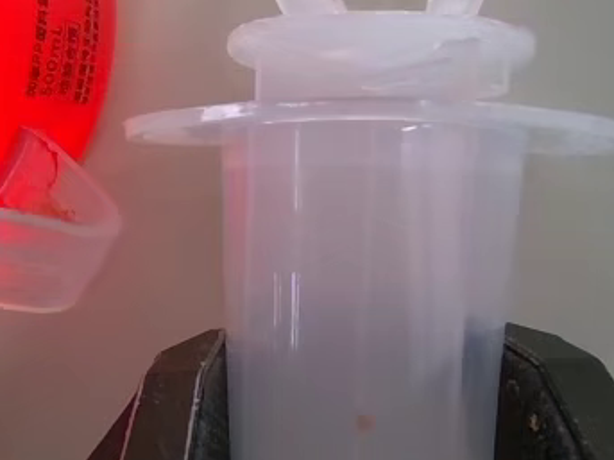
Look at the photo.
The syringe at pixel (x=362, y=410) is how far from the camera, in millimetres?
77
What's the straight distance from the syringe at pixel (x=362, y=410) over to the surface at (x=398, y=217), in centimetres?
2.2
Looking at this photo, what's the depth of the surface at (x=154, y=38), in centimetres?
11.8
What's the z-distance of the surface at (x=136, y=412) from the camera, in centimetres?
7.1
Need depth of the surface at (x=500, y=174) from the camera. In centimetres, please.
8.0
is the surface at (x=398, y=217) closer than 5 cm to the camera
No
